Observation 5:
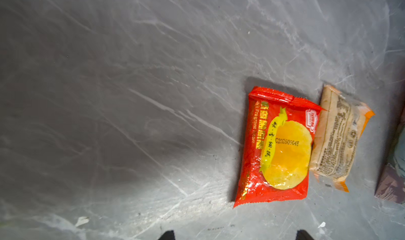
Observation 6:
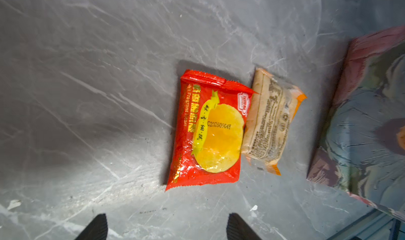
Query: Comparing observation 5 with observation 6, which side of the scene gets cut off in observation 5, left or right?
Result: Right.
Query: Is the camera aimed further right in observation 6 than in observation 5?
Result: Yes.
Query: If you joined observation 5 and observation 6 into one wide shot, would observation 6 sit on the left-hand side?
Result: No.
